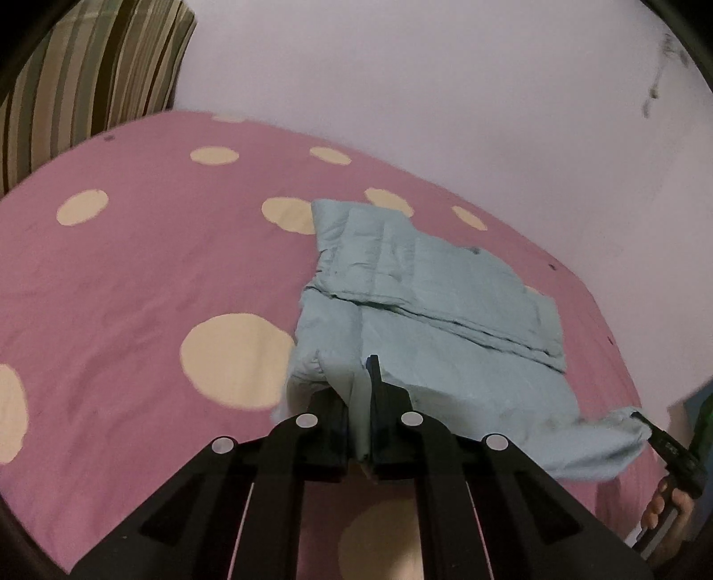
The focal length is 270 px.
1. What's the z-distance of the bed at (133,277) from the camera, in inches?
~8.4in.
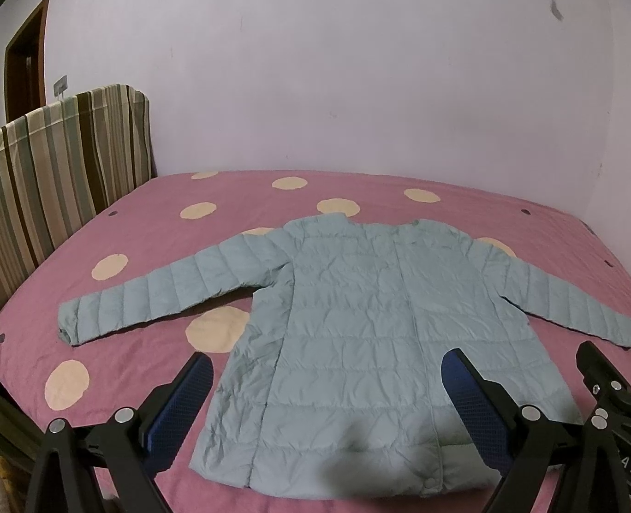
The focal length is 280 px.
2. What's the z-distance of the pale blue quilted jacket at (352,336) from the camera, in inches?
~13.3in.
